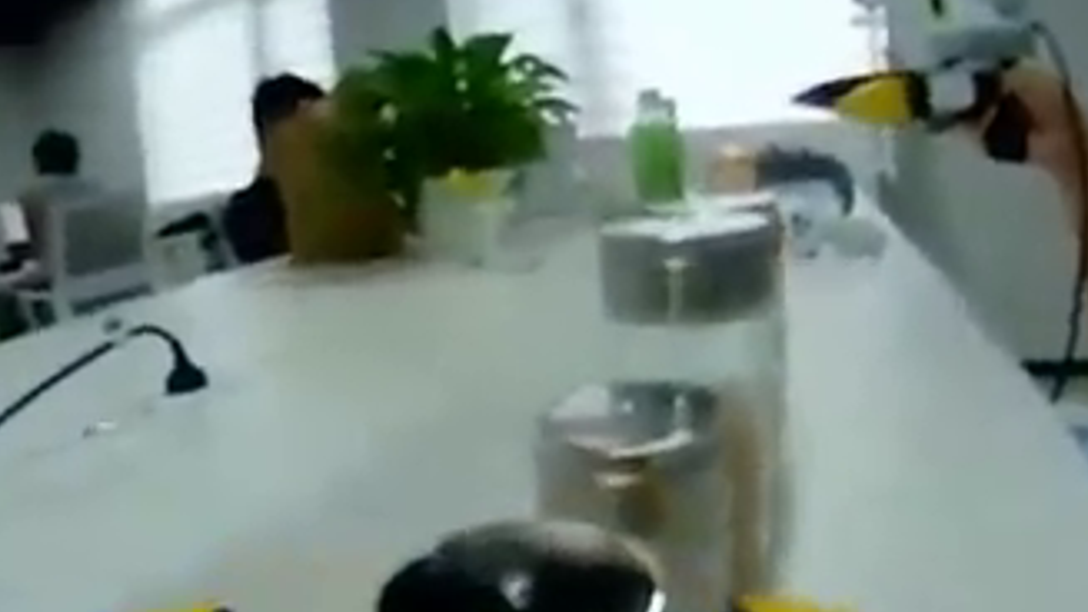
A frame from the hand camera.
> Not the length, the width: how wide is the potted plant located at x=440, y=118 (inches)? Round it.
Somewhere near 12 inches.
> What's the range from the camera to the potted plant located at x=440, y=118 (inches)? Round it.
Depth: 39 inches.
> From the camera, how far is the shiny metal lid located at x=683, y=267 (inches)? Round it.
Its depth is about 8 inches.
